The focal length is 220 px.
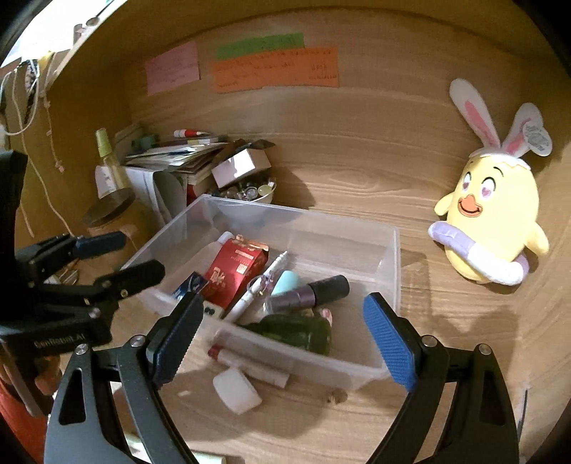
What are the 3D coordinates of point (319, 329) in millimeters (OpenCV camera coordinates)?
(28, 69, 154)

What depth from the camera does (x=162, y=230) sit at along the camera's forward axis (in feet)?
0.769

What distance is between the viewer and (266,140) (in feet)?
1.071

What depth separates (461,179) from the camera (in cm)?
22.3

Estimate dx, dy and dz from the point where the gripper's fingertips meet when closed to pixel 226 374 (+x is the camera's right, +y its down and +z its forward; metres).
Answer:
(-0.045, 0.074, 0.020)

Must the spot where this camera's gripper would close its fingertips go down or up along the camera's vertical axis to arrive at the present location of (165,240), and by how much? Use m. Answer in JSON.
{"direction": "up", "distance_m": 0.032}

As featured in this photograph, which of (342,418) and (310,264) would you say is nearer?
(342,418)

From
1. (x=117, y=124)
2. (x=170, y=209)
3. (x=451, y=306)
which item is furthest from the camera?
(x=117, y=124)

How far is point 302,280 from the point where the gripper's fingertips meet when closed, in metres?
0.125

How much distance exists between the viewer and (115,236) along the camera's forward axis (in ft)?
0.542

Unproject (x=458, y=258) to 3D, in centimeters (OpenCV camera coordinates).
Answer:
(22.1, 2.8, 20.9)

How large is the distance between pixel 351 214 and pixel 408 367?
0.339m

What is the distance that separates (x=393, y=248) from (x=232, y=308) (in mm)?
183

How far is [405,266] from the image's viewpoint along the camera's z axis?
0.265 m

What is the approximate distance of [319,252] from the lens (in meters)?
0.277

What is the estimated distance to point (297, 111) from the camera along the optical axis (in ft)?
0.992

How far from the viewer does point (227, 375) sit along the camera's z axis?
0.147m

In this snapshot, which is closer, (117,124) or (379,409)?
(379,409)

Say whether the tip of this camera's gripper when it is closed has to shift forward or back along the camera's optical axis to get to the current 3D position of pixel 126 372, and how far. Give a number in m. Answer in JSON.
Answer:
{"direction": "back", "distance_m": 0.079}

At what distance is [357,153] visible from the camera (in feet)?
1.030

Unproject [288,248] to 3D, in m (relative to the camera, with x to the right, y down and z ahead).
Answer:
(0.009, 0.016, 0.294)

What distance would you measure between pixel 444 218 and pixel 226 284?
36.2cm

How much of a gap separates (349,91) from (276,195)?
0.226m

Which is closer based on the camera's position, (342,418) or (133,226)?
(342,418)

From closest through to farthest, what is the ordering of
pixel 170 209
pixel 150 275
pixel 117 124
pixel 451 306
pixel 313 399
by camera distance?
pixel 150 275
pixel 313 399
pixel 451 306
pixel 170 209
pixel 117 124

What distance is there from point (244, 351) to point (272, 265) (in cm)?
11.9

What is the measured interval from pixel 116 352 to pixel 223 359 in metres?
0.137
